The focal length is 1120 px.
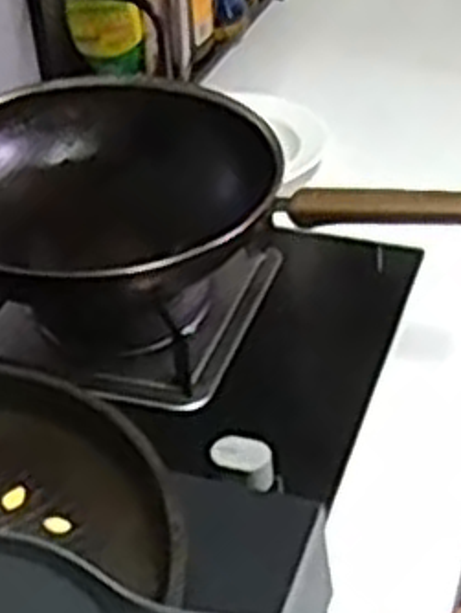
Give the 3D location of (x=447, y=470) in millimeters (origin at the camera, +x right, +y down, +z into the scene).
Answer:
(176, 133, 917)

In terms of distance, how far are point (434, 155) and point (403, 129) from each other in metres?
0.082

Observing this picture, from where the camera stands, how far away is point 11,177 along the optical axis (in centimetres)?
99.3

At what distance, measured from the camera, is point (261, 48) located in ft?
4.809

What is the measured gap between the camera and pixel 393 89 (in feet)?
4.631

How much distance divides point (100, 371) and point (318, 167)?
0.358 meters

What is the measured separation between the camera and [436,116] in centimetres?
133.7

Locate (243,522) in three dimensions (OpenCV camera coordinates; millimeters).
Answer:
(9, 138, 745)

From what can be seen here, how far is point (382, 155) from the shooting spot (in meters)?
1.295

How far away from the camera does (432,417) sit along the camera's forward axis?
938 millimetres

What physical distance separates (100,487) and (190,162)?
0.405 metres

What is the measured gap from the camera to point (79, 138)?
1.026 m

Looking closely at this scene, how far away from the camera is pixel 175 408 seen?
92.2 cm

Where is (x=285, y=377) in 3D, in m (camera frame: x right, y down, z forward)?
(0.048, 0.060, 0.978)

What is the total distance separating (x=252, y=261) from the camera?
108.4 cm

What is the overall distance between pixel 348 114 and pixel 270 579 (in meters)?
0.783

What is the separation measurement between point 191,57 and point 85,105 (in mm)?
336
